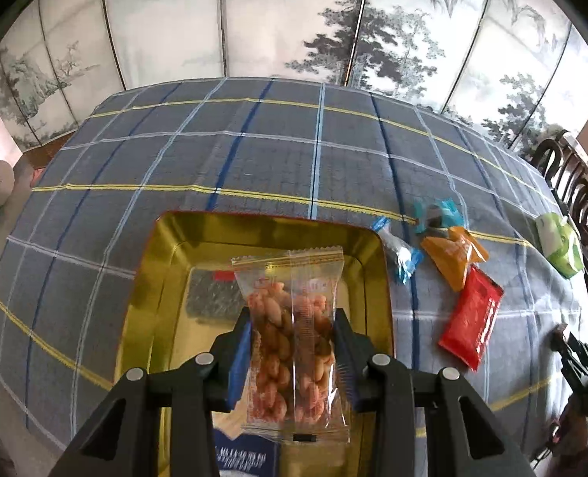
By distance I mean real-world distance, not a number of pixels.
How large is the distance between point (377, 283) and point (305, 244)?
66mm

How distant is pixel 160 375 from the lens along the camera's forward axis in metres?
0.06

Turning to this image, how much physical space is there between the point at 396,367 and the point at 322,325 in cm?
4.0

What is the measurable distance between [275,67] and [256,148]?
2.415 feet

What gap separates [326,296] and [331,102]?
0.39 m

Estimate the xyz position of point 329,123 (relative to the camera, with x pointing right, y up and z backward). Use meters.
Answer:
(0.054, 0.176, -0.332)

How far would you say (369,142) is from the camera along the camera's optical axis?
12.43 inches

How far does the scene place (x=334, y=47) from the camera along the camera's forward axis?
656 millimetres

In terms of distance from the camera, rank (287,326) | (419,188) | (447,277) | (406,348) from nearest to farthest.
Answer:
(287,326) < (406,348) < (447,277) < (419,188)

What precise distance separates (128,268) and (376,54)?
975 millimetres

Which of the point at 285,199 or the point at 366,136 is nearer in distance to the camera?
the point at 285,199

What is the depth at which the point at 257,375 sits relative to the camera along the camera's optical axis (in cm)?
9.3

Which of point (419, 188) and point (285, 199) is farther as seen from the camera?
point (419, 188)

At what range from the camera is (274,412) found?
0.08m

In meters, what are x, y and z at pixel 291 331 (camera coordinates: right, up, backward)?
(-0.001, -0.041, -0.098)

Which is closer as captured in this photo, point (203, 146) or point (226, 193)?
point (226, 193)

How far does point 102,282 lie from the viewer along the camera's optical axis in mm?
180

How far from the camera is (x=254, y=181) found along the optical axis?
0.26 metres

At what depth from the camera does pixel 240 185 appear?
0.826 ft

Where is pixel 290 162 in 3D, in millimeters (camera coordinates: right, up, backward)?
(-4, 91, -276)

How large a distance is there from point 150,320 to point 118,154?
28.1 cm

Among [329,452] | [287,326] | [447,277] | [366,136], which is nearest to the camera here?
[287,326]

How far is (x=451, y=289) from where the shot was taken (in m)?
0.21
